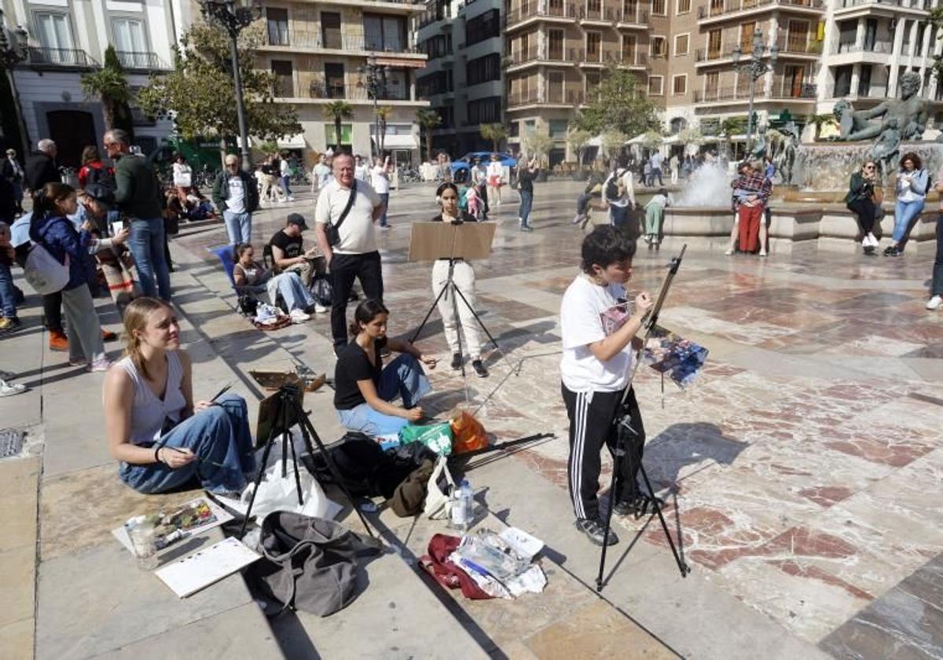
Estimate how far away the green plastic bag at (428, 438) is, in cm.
412.9
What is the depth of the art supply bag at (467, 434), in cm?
428.1
